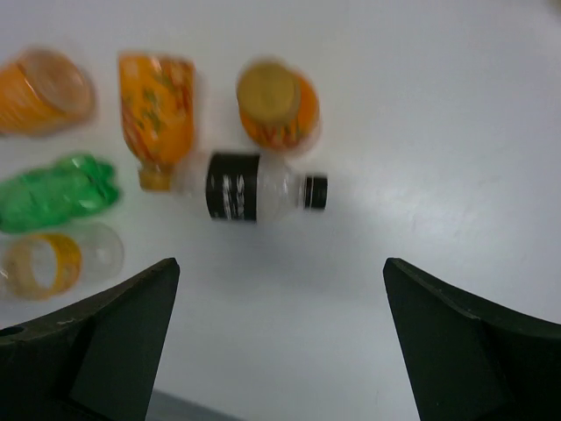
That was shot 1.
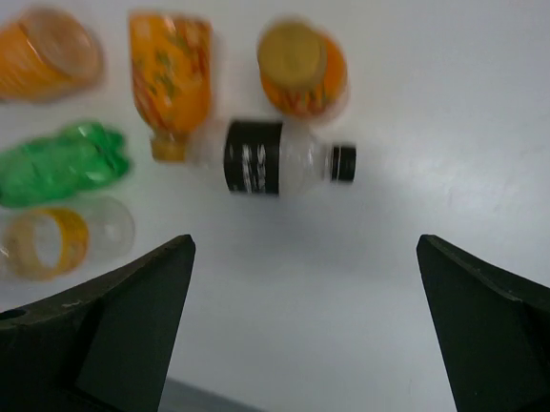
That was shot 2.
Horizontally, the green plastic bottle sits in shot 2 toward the left.
